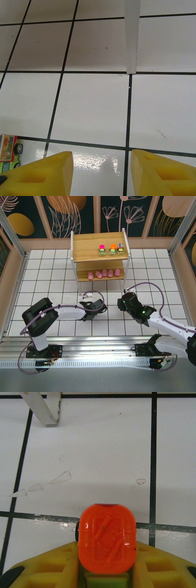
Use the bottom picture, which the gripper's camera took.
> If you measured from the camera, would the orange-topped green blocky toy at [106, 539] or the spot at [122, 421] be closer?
Pretty sure it's the orange-topped green blocky toy at [106, 539].
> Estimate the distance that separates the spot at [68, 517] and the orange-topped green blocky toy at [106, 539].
Approximately 5.2 centimeters.
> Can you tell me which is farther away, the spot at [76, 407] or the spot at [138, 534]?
Probably the spot at [76, 407].
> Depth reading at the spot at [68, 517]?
Roughly 11.3 centimeters.
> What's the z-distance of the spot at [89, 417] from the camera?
It's about 12.8 centimeters away.
